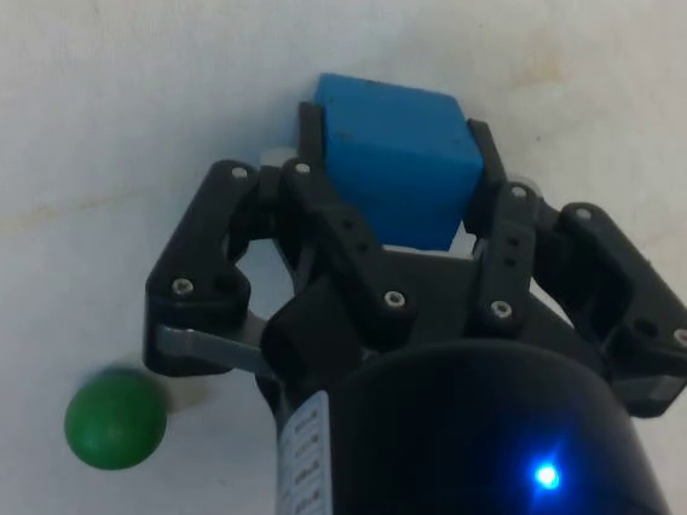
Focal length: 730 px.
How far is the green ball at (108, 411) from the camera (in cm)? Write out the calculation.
Actual size ~ 4.2 cm
Edges: (83, 386), (151, 454)
Size in pixels = sqrt((151 - 83)**2 + (454 - 386)**2) = 96 px
Distance from the camera = focal length * actual size / size in pixels = 730 * 4.2 / 96 = 31.9 cm
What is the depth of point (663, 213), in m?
0.298
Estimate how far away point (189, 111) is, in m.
0.269
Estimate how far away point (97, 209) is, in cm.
29.3
